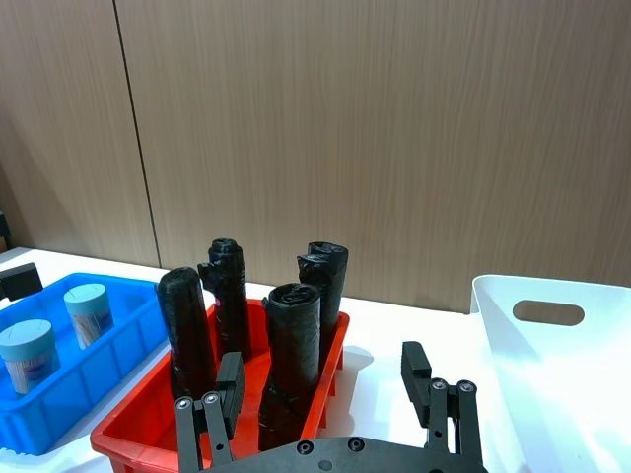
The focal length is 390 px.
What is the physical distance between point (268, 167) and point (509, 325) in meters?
0.410

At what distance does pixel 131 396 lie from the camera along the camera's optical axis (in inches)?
13.80

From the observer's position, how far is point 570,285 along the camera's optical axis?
1.465 feet

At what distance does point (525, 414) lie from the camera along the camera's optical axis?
423 millimetres

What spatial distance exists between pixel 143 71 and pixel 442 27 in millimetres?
460

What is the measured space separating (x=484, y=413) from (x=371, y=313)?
269mm

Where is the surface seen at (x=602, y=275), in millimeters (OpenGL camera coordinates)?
(394, -53, -524)

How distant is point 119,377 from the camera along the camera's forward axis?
464 mm

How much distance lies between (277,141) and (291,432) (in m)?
0.409

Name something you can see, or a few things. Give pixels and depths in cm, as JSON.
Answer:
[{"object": "swabs", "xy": [87, 311], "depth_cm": 49.0}]

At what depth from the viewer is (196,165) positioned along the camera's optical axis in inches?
25.86

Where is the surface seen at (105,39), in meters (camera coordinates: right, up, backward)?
(-0.339, 0.320, -0.623)

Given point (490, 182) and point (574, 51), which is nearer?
point (574, 51)

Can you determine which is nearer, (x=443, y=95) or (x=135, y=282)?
(x=443, y=95)

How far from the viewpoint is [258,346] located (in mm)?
526

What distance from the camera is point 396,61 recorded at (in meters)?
0.510

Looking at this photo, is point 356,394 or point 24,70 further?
point 24,70

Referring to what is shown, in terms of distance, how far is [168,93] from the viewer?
0.626 meters
